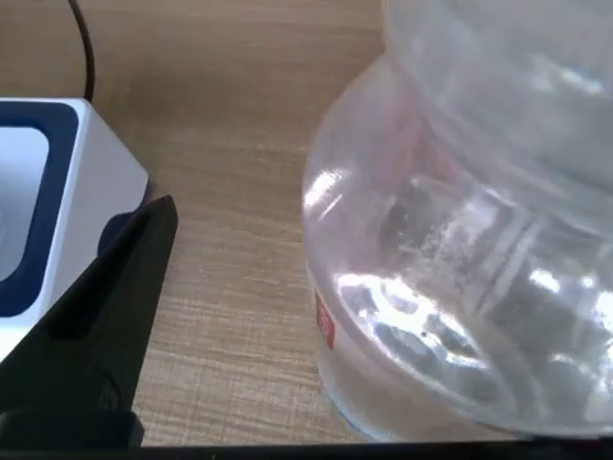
Estimate the depth separation of the point at (242, 115) relative to the point at (78, 197). Give it in m.

approximately 0.100 meters

Estimate the depth separation of the point at (304, 21) relative to the point at (56, 105). Give it in m.

approximately 0.129 meters

Estimate the depth separation of the point at (1, 40) relative to the point at (231, 327). Give it in m.

approximately 0.103 meters

Does the point at (291, 170) sit beyond the 0.4 meters mark from the camera? True or false?

false

distance from the point at (78, 197) to the point at (1, 40)? Give it in m.

approximately 0.236 meters

In three-dimensional space, how far apart are the point at (291, 170) and the point at (56, 105)? Give it in m.

approximately 0.122 meters

